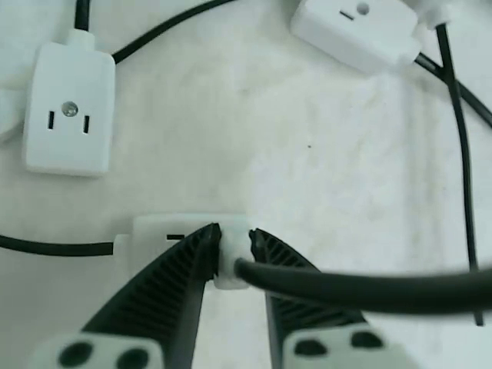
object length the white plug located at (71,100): 59 mm
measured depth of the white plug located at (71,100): 129 mm
